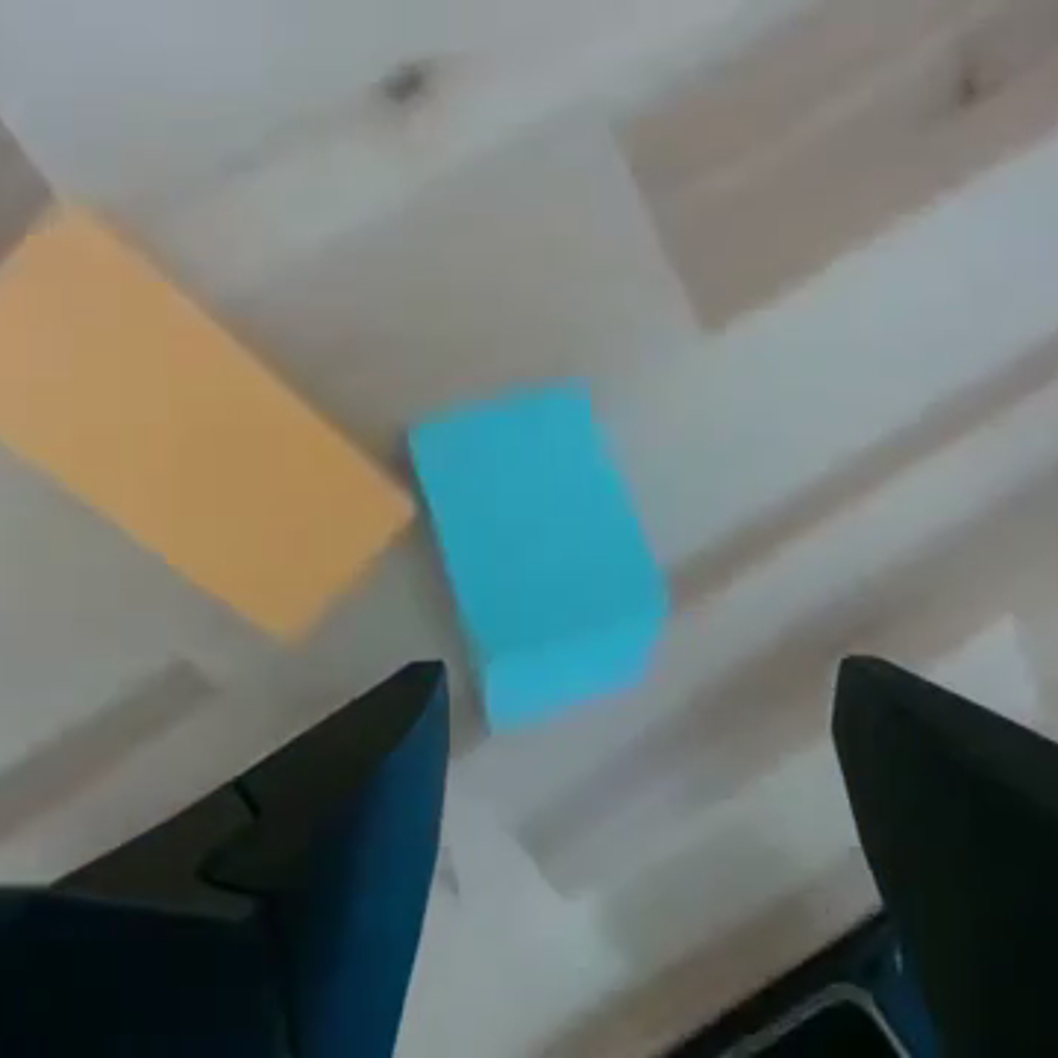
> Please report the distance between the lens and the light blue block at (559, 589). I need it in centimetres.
about 13.8 centimetres
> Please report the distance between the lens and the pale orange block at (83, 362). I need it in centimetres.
about 12.0 centimetres
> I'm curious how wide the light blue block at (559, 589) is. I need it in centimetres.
about 2.9 centimetres
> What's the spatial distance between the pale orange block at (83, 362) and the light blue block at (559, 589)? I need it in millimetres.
about 70 millimetres
